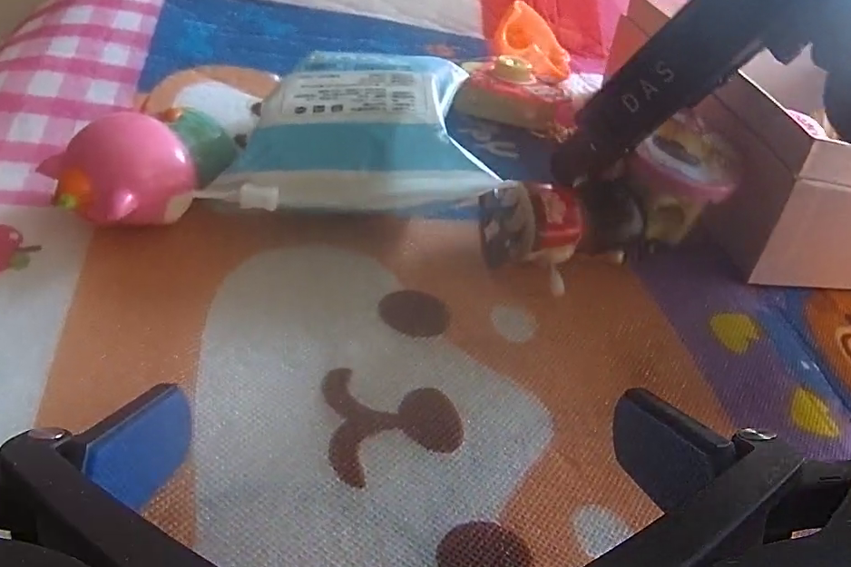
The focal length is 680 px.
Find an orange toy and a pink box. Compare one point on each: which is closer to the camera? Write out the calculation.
Orange toy: at (524, 37), depth ≈ 39.2 cm
Pink box: at (806, 217), depth ≈ 23.4 cm
Comparison: 23.4 < 39.2
Answer: pink box
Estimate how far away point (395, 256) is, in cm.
23.7
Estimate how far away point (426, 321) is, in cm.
21.1
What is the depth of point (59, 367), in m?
0.167
